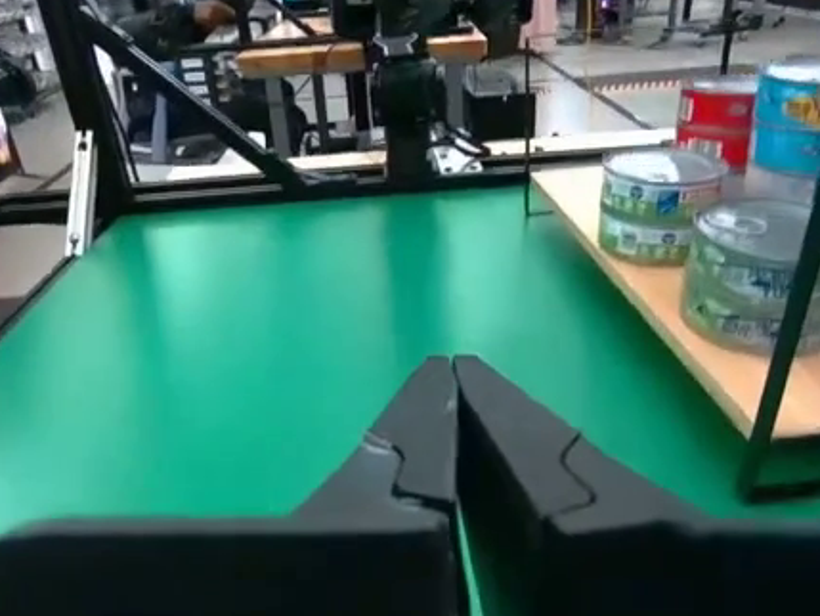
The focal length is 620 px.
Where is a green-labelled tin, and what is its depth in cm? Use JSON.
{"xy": [641, 243], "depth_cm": 44.6}
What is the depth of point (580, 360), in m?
0.431
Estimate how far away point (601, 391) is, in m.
0.400
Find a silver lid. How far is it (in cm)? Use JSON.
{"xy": [652, 165], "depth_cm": 44.9}
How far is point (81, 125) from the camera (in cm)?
71.7
